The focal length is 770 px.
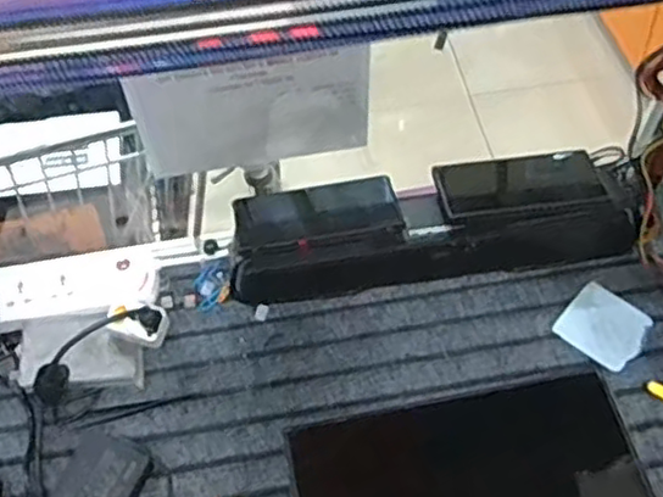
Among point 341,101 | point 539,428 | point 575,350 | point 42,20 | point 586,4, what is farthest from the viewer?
point 539,428

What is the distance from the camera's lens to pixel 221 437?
75.8 cm

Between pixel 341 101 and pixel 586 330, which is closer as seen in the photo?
pixel 341 101

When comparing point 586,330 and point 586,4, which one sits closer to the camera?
point 586,4

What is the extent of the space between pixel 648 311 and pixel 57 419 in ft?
2.039

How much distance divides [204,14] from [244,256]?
0.493 m

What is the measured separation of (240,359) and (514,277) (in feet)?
1.022

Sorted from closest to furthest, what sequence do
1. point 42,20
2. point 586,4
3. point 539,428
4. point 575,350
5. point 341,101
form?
point 42,20 → point 586,4 → point 341,101 → point 575,350 → point 539,428

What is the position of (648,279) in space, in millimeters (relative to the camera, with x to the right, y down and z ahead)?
(340, 33, 839)

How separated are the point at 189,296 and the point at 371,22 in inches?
22.38

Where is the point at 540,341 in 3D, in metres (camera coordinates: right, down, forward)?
(0.216, 0.096, 0.808)

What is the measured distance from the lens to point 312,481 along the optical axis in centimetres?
134.5

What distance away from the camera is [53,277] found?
829 mm

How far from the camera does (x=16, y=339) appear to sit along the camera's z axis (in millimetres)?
805

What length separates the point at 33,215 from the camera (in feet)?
2.854

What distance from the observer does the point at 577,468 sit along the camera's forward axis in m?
1.298

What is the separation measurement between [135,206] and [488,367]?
0.434 m

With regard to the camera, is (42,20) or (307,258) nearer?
(42,20)

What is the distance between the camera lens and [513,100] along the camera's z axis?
7.040 ft

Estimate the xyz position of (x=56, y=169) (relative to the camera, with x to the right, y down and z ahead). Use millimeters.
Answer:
(-297, -85, 813)

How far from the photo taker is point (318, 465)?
1.347 m

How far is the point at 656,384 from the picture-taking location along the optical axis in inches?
30.58

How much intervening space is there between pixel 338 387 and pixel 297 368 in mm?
47
